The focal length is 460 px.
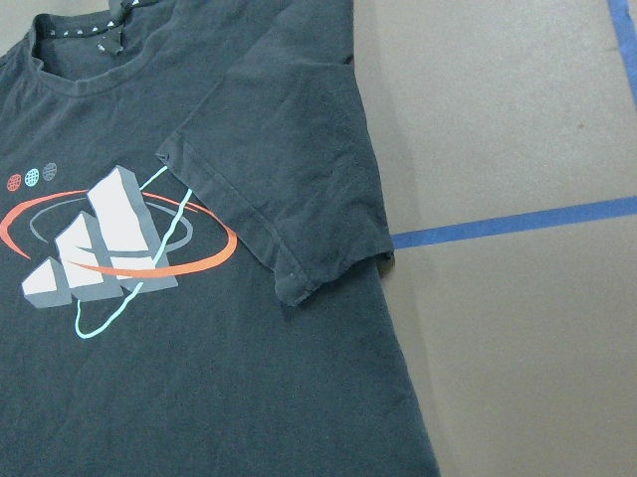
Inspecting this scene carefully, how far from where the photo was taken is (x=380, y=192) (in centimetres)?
29.1

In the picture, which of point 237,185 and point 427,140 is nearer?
point 427,140

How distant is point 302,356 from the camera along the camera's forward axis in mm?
293

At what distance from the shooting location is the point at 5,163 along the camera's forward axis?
1.483ft

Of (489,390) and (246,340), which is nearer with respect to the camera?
(489,390)

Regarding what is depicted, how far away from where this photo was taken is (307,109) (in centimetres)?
32.1

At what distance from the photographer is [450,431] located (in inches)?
10.08

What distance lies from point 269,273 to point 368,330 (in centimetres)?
8.1

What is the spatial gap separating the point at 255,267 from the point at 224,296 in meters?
0.03

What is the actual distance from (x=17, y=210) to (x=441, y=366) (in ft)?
1.32

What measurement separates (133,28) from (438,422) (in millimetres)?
416

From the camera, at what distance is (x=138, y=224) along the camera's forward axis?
372 mm

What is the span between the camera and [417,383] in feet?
0.88

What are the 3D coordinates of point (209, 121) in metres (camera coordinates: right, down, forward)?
(-0.087, -0.091, 0.363)

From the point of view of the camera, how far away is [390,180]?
0.30 metres

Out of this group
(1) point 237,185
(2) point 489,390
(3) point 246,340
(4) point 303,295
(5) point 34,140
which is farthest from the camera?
(5) point 34,140

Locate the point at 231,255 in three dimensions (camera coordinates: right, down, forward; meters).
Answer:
(-0.064, 0.014, 0.332)

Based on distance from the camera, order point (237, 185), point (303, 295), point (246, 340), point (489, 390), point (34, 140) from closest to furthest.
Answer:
point (489, 390)
point (303, 295)
point (246, 340)
point (237, 185)
point (34, 140)

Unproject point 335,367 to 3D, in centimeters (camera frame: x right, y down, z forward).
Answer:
(1.0, 8.0, 28.2)

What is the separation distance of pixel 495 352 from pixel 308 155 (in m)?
0.17

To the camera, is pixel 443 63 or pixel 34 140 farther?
pixel 34 140

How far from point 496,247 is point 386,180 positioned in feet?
0.27

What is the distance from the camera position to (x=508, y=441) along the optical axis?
24.5cm
